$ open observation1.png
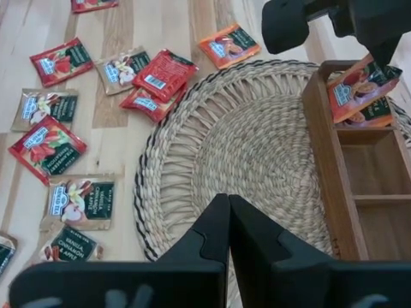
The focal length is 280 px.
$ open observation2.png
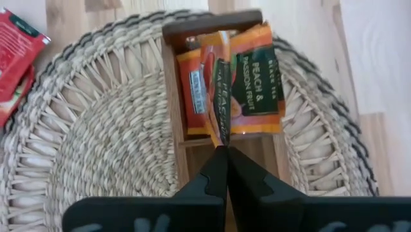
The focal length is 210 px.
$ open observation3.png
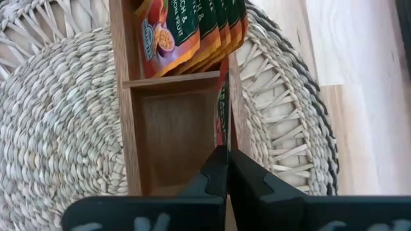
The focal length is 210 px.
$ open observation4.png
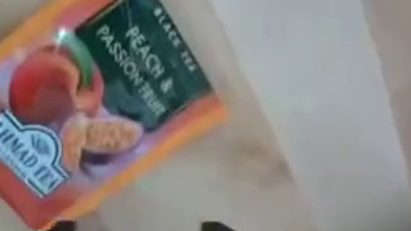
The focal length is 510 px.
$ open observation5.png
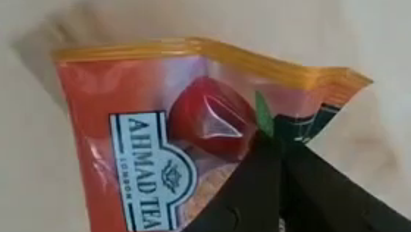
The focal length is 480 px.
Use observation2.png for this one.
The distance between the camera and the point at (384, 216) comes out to 3.6 cm.
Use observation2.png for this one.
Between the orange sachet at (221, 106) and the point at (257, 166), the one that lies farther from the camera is the orange sachet at (221, 106).
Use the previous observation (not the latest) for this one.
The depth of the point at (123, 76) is 15.7 cm.
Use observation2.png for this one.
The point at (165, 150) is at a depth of 20.1 cm.
